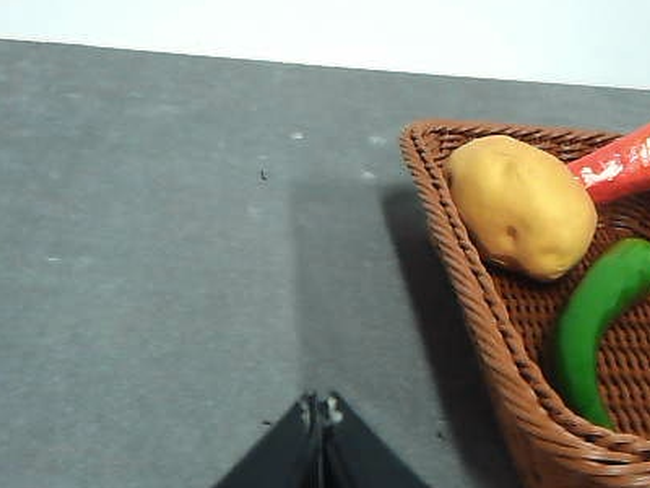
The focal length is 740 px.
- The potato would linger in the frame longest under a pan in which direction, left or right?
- right
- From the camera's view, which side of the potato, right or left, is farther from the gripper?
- right
